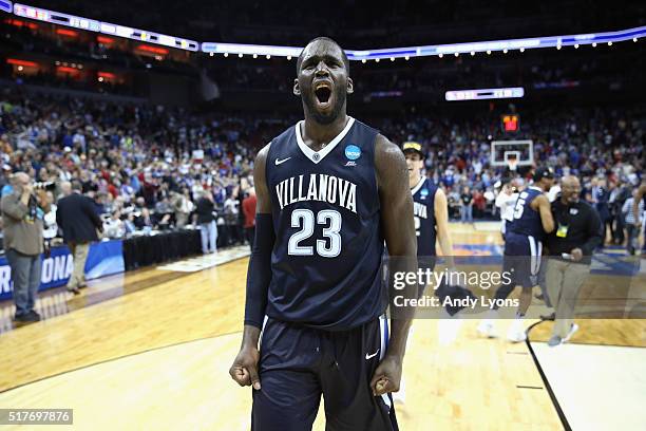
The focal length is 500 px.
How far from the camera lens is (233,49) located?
26203mm

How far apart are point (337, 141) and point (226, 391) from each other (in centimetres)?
304

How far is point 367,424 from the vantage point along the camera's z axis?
174 cm

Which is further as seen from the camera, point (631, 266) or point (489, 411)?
point (631, 266)

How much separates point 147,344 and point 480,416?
359cm

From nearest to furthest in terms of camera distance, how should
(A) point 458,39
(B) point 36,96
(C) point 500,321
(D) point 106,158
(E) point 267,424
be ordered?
(E) point 267,424 < (C) point 500,321 < (D) point 106,158 < (B) point 36,96 < (A) point 458,39

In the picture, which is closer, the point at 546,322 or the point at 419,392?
the point at 419,392

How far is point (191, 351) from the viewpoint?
5.24 m

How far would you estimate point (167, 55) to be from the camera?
2755 centimetres

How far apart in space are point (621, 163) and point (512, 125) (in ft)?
16.0

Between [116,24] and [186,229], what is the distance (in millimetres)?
14123

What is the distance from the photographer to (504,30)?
27562 millimetres

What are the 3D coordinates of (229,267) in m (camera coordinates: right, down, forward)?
(-1.96, 1.10, 10.55)

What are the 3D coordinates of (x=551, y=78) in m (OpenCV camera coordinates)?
(12.18, -7.29, 26.80)

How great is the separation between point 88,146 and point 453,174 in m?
15.1

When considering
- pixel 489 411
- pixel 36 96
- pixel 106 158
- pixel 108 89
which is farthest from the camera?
pixel 108 89

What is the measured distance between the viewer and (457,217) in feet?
68.5

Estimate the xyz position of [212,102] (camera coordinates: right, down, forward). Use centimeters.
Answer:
(-610, -622, 2781)

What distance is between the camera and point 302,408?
1688 millimetres

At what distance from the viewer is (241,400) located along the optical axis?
397cm

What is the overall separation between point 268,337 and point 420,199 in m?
2.87

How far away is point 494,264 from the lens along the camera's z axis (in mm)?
5258

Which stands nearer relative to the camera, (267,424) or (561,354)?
(267,424)
